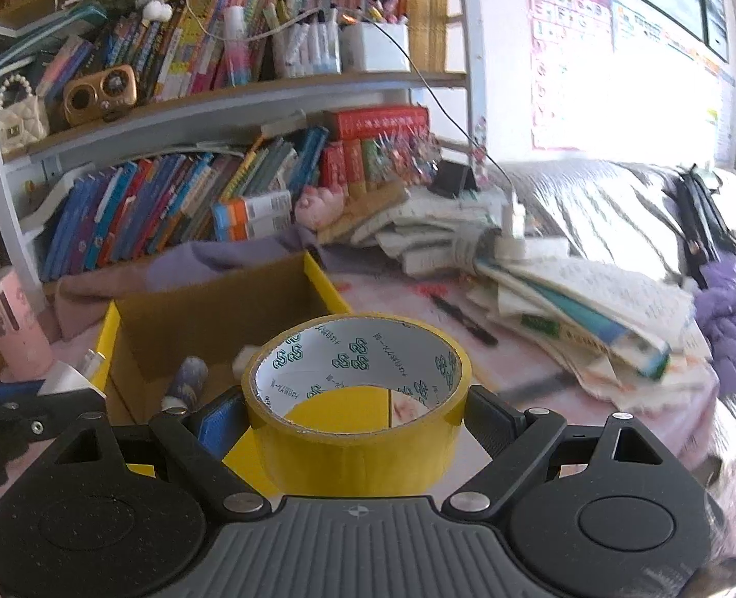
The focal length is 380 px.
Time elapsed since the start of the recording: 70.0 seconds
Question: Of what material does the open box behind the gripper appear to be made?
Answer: The open box appears to be made of cardboard.

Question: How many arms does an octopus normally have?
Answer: Eight arms

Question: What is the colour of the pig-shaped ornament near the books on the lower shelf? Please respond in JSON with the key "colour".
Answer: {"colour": "pink"}

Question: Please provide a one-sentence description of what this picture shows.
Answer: A black two-fingered gripper holds a roll of yellow tape in front of a cluttered desk with an open box, piles of papers and shelves full of books.

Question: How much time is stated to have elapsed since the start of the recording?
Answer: 70.0 seconds

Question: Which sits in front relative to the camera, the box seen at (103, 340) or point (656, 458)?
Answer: point (656, 458)

